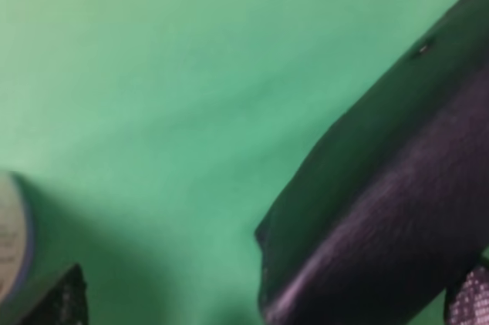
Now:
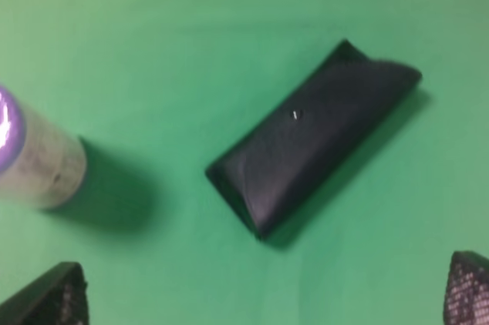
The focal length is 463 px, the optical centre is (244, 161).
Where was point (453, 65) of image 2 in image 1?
out of view
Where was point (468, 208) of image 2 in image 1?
out of view
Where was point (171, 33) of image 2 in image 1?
out of view
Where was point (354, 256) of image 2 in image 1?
out of view
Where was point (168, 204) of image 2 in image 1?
[175, 307]
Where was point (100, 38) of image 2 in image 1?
out of view
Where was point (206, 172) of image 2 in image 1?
[258, 235]
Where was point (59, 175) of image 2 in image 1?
out of view
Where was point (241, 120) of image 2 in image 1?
[335, 113]
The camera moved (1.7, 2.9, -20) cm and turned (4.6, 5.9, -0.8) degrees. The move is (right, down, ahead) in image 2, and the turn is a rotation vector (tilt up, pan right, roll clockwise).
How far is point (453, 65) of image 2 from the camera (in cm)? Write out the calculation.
Same point in image 1: out of view, so can't triangulate
Depth ~ 38.3 cm
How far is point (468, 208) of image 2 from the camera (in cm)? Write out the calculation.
Same point in image 1: out of view, so can't triangulate
Depth ~ 35.3 cm
